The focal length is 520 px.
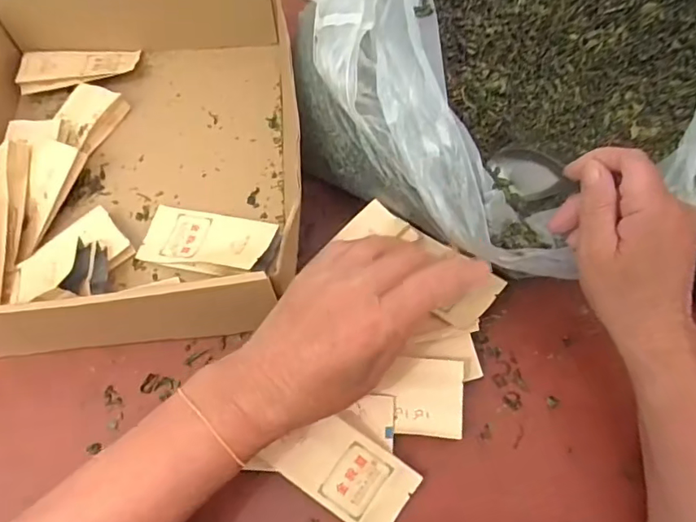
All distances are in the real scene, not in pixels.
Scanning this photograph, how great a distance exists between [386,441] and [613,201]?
0.694 ft

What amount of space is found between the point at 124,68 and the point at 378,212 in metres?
0.289

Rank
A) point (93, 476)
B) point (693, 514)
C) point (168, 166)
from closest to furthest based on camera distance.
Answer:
point (93, 476) < point (693, 514) < point (168, 166)

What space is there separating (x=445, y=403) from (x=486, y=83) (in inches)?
10.13

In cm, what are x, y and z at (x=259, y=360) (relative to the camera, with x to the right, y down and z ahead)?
(-4.9, 5.5, 28.4)

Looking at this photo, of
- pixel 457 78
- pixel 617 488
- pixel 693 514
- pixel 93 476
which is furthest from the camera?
pixel 457 78

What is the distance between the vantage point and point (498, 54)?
0.426 meters

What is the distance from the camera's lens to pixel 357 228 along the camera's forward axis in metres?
0.410

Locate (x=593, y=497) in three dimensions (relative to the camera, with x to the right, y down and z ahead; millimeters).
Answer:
(164, 158, 343)

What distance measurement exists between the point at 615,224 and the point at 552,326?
0.358 ft

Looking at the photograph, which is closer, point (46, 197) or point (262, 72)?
point (46, 197)

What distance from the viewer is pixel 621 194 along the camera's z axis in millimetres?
315

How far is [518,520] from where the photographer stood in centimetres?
34.1

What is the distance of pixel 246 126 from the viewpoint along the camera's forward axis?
48.0 cm

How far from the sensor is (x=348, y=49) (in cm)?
35.5

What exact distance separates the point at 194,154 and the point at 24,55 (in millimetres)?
200

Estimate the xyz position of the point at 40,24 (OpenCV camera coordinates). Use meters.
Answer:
(-0.288, -0.221, 0.488)

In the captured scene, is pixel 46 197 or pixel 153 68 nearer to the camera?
pixel 46 197

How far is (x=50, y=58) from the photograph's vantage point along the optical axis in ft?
1.627

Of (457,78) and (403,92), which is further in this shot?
(457,78)

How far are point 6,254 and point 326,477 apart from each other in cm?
29.2

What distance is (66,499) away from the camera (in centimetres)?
26.1

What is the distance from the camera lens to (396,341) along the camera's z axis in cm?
27.1
